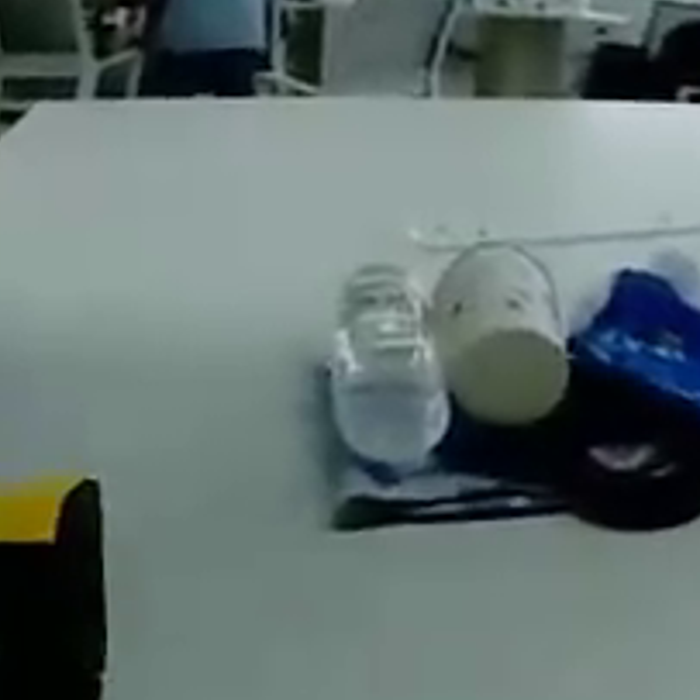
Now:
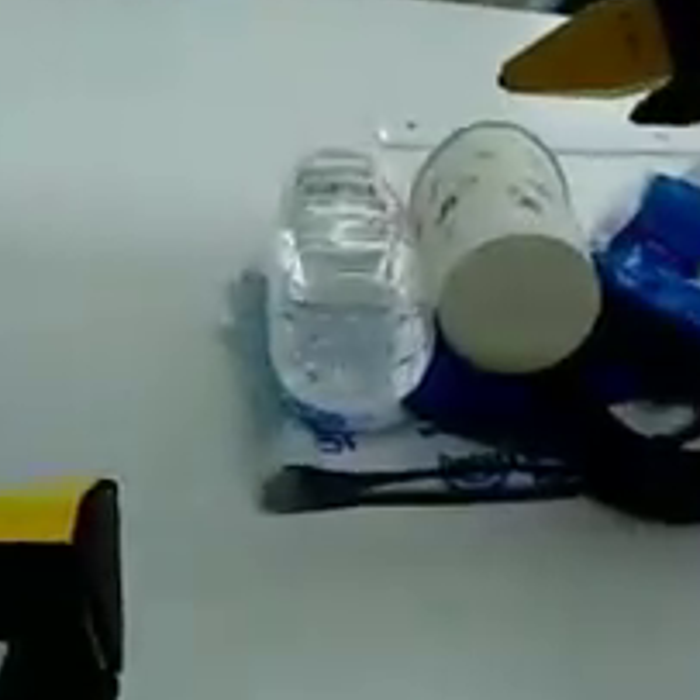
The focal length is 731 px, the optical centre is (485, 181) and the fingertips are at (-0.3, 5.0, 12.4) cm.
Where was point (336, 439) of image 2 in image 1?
[386, 479]
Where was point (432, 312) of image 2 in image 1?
[448, 388]
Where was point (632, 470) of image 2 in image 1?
[607, 494]
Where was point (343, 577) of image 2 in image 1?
[392, 570]
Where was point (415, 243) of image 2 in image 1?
[436, 337]
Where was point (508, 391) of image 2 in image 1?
[513, 438]
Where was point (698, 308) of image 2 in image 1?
[656, 372]
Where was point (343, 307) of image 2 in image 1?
[386, 386]
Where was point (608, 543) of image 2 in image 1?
[591, 544]
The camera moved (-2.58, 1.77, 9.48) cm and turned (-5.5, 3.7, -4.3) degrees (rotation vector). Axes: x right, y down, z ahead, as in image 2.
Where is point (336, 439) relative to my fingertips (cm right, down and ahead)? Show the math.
Same point in image 1: (386, 479)
Lens distortion: too large to triangulate
Depth ≈ 21.6 cm
Right of the camera ≈ -4.7 cm
Down from the camera ≈ 8.1 cm
From the fingertips = (right, down, depth) - fingertips = (-4.7, 8.1, 21.6) - (-0.3, 5.0, 12.4) = (-4.4, 3.1, 9.2) cm
If I closed now, would that point be between the fingertips? no
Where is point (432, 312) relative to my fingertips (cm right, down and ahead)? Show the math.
Same point in image 1: (448, 388)
Lens distortion: small
Without the rotation = (448, 388) rotated by (5.5, -3.7, 4.3) degrees = (389, 310)
Shift in x = 389 - 432 = -43 px
Pixels from centre = 389 - 485 = -96 px
Depth = (focal length · move right - pixels from centre · move ahead) / shift = (731 · (-2.58) - (-96) · 9.48) / (-43) = (-1885.98 - (-910.08)) / (-43) = -975.9 / (-43) = 22.7 cm
Right of the camera = (x - centre x) · depth / focal length = (432 - 485) · 22.7 / 731 = -1.6 cm
Down from the camera = (y - centre y) · depth / focal length = (312 - 181) · 22.7 / 731 = 4.1 cm
From the fingertips = (right, down, depth) - fingertips = (-1.6, 4.1, 22.7) - (-0.3, 5.0, 12.4) = (-1.3, -0.9, 10.3) cm
If I closed now, would that point be between the fingertips? no
